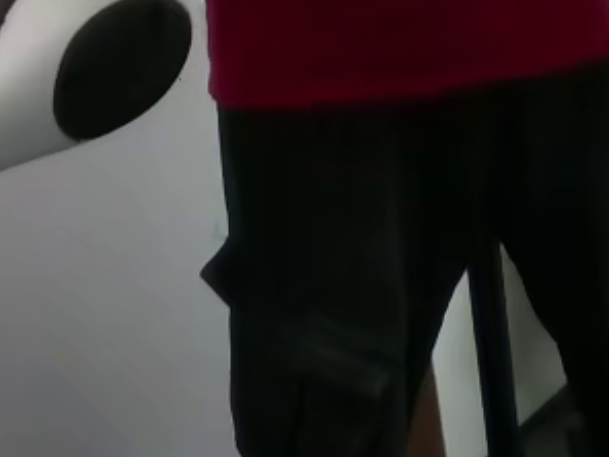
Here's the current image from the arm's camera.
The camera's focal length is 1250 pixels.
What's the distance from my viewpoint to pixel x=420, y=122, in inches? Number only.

36.1

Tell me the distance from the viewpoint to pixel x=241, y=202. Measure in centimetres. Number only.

94.5

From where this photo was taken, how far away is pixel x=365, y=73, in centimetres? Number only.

86.0

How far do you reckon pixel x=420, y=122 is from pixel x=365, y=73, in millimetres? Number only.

78

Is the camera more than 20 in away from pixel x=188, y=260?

Yes

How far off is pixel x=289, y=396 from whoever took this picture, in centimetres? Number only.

98.1

